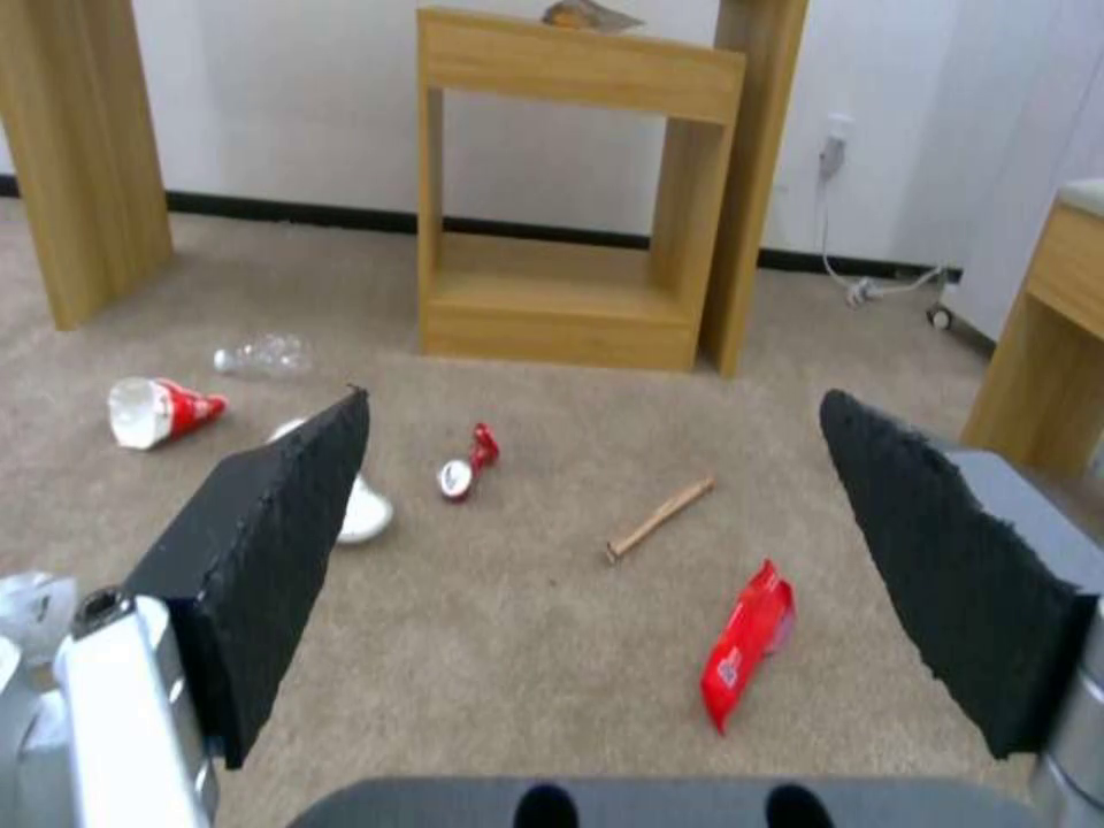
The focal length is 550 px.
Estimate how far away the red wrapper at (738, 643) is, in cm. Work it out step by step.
Actual size ~ 5.7 cm
Edge pixels: (721, 634), (765, 657)
Size in the image = sqrt((765 - 721)**2 + (657 - 634)**2) = 50 px
Distance from the camera = focal length * actual size / size in the image = 550 * 5.7 / 50 = 62.7 cm
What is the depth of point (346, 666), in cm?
61.0
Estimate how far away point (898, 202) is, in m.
1.79
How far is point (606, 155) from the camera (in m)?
1.66
